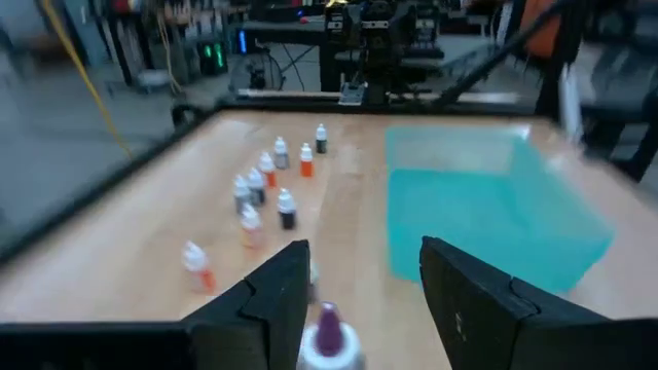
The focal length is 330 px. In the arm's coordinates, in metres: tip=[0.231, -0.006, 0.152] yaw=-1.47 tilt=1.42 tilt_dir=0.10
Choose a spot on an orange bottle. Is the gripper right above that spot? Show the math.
Orange bottle: pixel (306, 154)
Where the gripper would land: below the image
Offset right in the image: about -0.053 m
Offset up in the image: about 0.369 m
Image right, in the arm's axes = (cos(yaw), sin(yaw)) = (cos(-1.47), sin(-1.47)) = (0.101, -0.995)
Image up, in the arm's axes = (-sin(yaw), cos(yaw)) = (0.995, 0.101)
Move = offset right * image right + offset up * image up = -0.053 * (0.101, -0.995) + 0.369 * (0.995, 0.101) = (0.362, 0.090) m
Goal = tip + move = (0.231, -0.006) + (0.362, 0.090) = (0.593, 0.084) m
Length of the move = sqrt(0.362^2 + 0.090^2) = 0.373 m
Lined up (within 0.02 m)? 0.373 >= 0.02, so no
